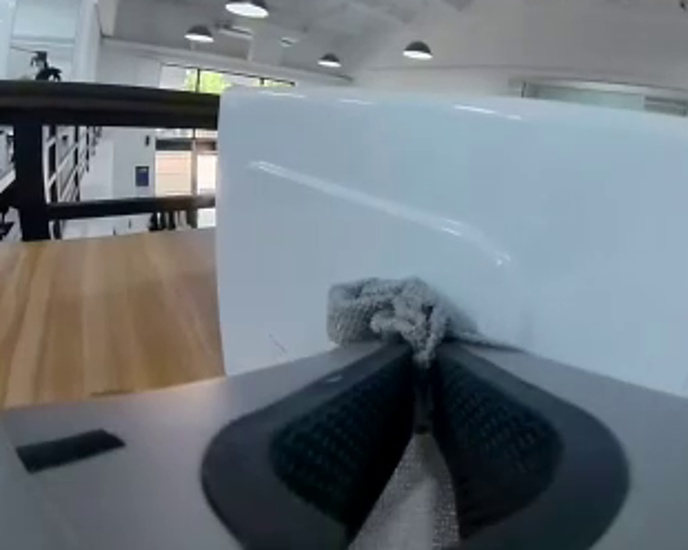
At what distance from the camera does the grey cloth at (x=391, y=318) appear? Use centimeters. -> 11.9 centimeters.
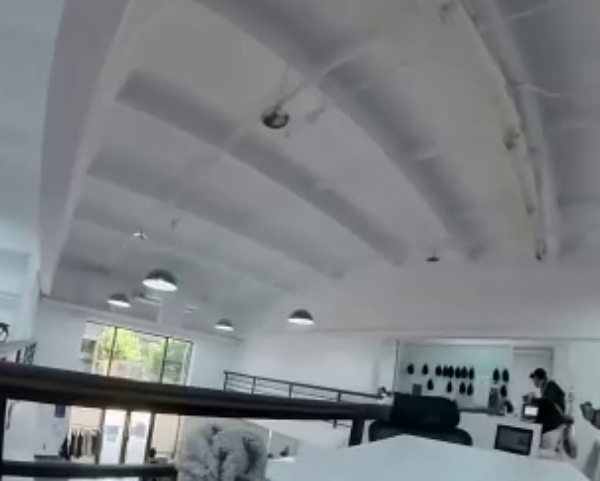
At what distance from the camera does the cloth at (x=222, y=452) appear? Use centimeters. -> 8.7 centimeters.
